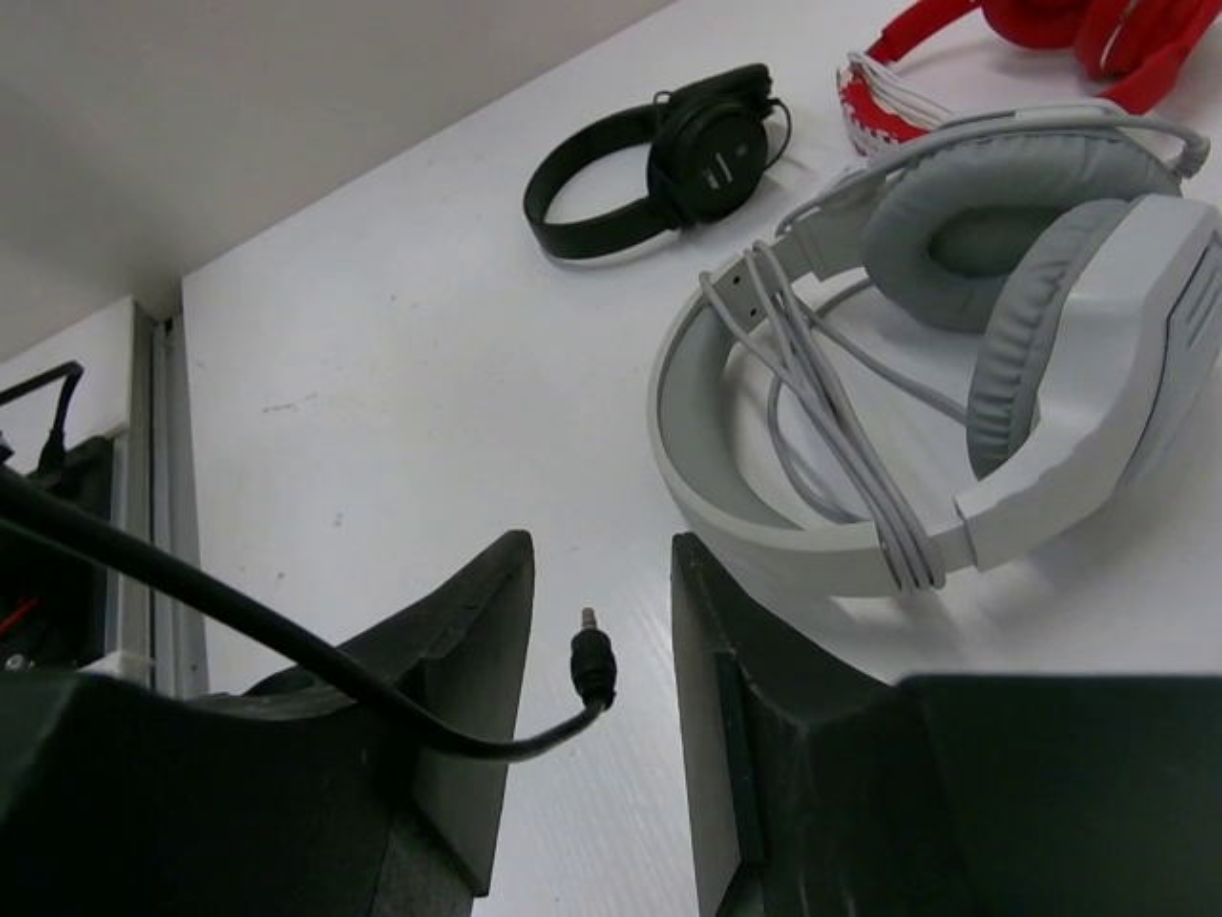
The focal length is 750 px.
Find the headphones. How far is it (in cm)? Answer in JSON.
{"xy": [701, 128], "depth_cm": 41.6}
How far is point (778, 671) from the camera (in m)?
0.079
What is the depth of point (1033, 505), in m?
0.226
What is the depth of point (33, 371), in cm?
60.5
